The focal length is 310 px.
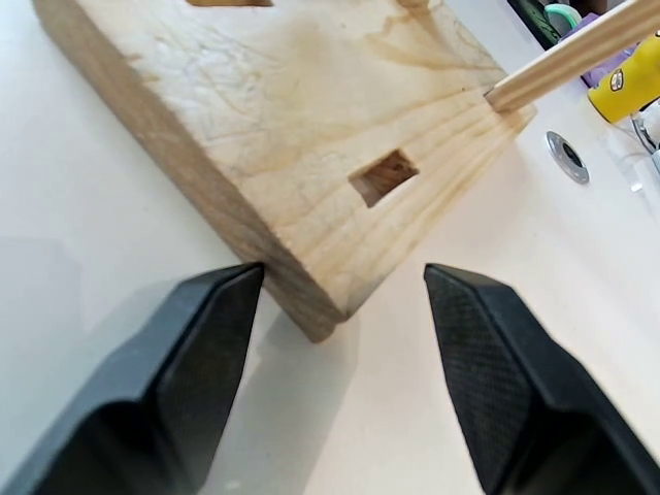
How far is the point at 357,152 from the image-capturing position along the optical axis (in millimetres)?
114

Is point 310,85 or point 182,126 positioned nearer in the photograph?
point 182,126

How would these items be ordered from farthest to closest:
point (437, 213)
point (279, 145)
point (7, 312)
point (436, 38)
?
point (436, 38) → point (437, 213) → point (279, 145) → point (7, 312)

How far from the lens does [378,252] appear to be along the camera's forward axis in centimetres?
10.3

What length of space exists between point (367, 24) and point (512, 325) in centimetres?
15.6

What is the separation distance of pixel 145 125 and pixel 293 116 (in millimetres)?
45

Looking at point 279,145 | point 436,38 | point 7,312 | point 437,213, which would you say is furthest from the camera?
point 436,38

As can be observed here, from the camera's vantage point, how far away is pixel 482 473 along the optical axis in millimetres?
67

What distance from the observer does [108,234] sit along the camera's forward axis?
88 mm

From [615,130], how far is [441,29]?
19.03 inches

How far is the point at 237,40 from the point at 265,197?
0.193ft

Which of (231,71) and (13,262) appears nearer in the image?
(13,262)

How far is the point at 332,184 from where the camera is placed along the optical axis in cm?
10.3

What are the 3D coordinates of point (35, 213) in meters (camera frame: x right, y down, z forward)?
(-0.079, -0.013, 0.082)

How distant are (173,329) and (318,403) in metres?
0.054

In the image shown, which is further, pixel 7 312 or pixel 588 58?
pixel 588 58

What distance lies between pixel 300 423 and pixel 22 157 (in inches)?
4.27

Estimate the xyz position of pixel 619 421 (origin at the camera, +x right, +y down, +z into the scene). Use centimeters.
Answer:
(4.5, 2.5, 4.9)

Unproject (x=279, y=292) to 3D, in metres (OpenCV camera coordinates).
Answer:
(-0.018, 0.010, 0.101)

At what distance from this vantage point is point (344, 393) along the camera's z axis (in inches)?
3.99

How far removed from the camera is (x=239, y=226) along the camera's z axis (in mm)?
95

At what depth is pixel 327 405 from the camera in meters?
0.097

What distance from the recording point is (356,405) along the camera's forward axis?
0.332 feet
